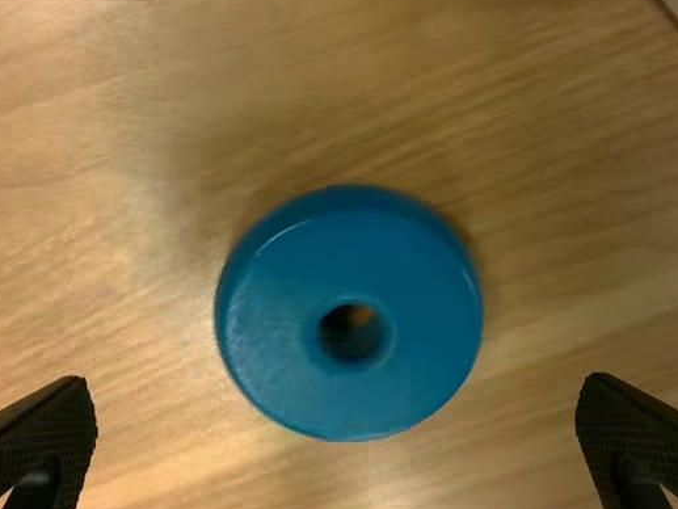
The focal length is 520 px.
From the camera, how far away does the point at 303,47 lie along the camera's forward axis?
119mm

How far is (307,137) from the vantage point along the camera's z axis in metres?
0.126

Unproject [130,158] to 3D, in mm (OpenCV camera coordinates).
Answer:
(-52, -24, 126)

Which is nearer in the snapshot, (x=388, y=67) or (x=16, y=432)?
(x=16, y=432)

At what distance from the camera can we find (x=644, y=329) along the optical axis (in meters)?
0.149

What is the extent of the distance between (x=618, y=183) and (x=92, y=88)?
13.4cm

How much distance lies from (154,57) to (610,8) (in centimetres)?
10.8

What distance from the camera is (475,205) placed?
0.439 feet

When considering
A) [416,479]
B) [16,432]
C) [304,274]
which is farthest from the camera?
[416,479]

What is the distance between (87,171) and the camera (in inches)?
5.00

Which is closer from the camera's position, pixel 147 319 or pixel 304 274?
pixel 304 274

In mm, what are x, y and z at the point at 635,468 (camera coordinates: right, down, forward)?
(39, 28, 69)

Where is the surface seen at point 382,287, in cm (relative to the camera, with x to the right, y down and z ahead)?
(1.0, 0.8, 12.0)

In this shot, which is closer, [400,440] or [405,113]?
[405,113]

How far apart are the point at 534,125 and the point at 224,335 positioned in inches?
3.63

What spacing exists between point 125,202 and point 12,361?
0.060 metres

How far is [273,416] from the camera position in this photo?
0.437 feet

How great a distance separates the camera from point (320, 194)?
4.65 inches

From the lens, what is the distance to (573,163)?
0.131 metres

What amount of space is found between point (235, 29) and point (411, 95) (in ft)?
0.146

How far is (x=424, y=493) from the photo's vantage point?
0.549 feet

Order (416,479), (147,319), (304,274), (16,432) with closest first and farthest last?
(16,432), (304,274), (147,319), (416,479)
